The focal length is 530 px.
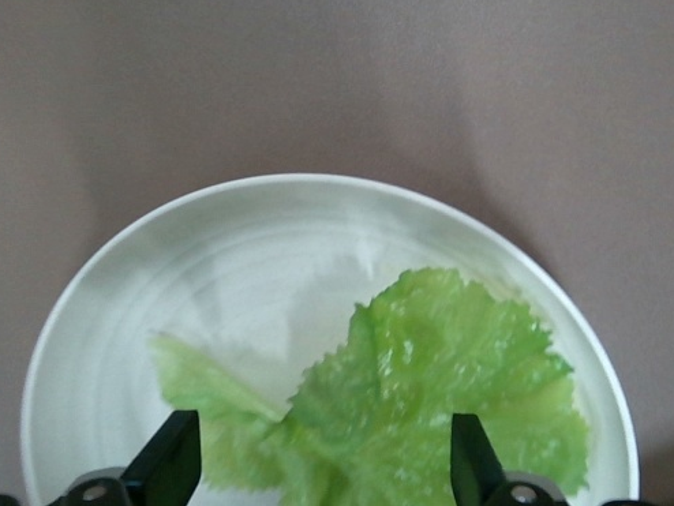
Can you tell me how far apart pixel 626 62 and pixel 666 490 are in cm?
16.4

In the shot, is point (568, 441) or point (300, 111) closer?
point (568, 441)

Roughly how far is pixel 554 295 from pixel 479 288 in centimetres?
2.5

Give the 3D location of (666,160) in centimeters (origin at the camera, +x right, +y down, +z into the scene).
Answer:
(11.6, -3.3, 18.1)

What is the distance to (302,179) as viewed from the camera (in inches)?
6.82

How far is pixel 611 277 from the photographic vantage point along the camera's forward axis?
19.1 cm

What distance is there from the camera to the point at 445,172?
193 mm

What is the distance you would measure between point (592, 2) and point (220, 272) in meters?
0.162

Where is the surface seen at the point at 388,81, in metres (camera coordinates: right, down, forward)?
(0.019, -0.062, 0.191)

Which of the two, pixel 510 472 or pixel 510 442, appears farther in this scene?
pixel 510 442

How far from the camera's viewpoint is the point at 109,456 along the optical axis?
8.43 inches

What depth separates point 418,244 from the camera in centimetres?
18.6

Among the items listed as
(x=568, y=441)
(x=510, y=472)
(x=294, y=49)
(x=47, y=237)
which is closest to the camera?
(x=510, y=472)

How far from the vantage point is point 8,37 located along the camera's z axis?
0.210 meters

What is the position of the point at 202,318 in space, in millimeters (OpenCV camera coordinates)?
(-52, 25, 206)

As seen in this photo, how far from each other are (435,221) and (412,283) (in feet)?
0.078

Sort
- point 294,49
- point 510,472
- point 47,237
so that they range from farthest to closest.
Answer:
1. point 47,237
2. point 294,49
3. point 510,472

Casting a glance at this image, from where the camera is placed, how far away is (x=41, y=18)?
20.6cm

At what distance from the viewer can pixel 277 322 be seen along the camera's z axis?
0.668 ft

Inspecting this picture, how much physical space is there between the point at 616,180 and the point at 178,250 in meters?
0.159

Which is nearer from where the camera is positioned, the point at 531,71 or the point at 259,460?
the point at 531,71

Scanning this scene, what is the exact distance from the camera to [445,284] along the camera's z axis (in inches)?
7.15

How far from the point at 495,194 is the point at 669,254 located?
66 mm
